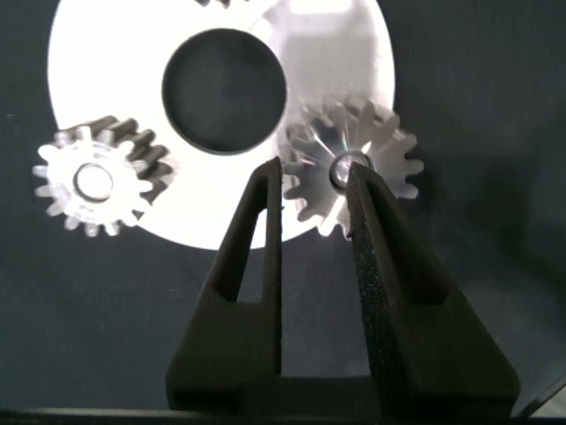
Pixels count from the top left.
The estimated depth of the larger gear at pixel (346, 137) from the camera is 14.4cm.
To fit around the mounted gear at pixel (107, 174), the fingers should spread 4.5cm.
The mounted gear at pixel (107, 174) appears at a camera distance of 15.7cm.
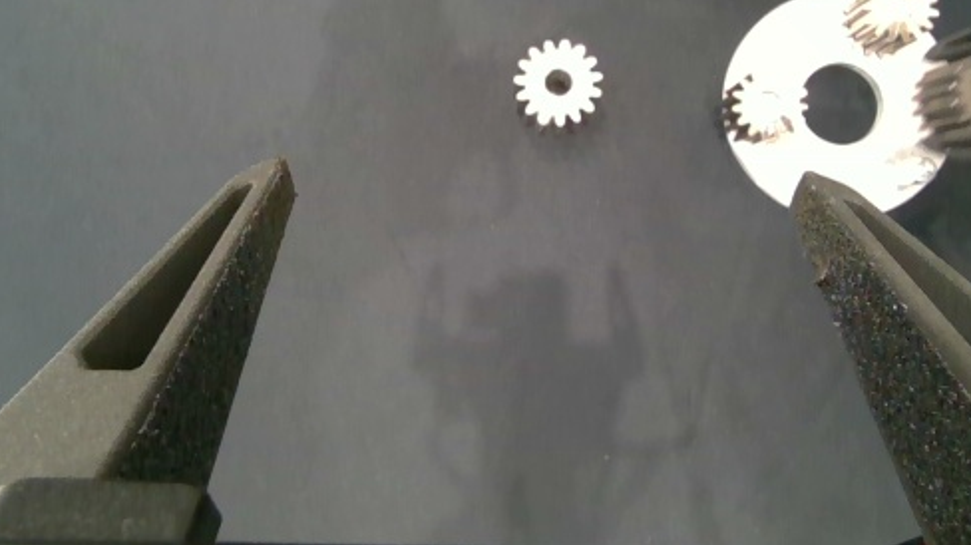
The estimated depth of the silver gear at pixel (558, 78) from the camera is 39.3cm.
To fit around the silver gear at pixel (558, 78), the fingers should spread 4.7cm.
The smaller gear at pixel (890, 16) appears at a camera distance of 37.8cm.
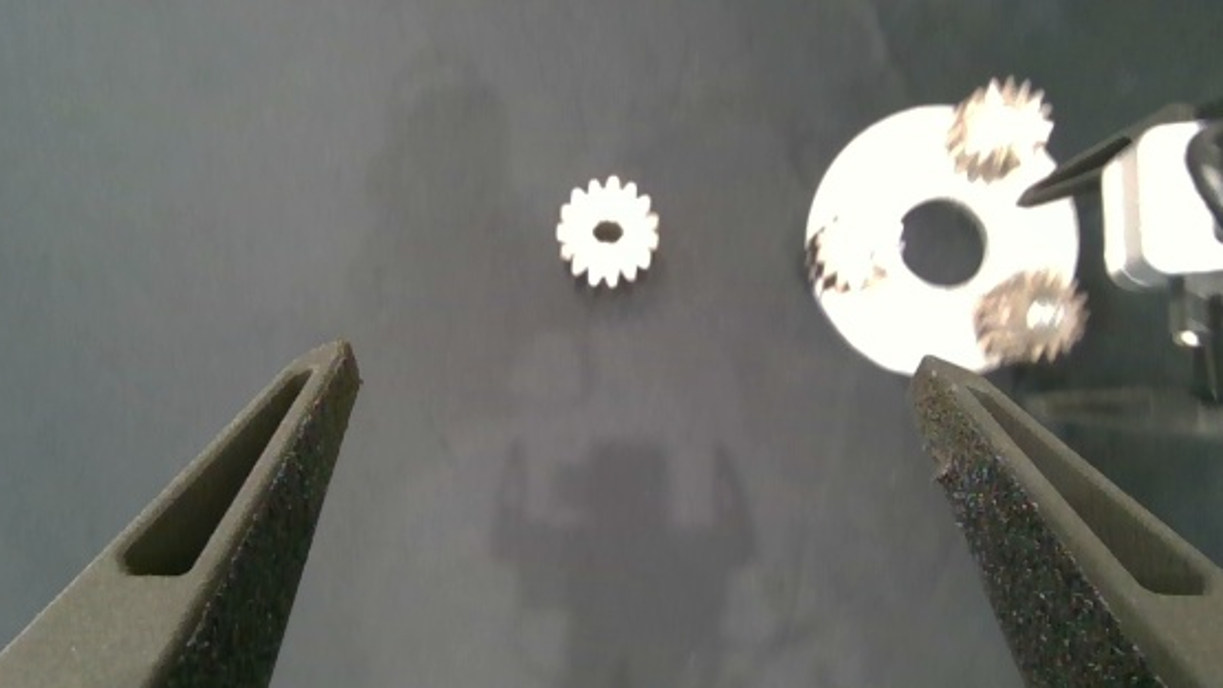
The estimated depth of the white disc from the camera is 37.6cm.
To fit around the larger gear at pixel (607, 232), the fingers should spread 5.1cm.
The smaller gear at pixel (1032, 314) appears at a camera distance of 35.2cm.
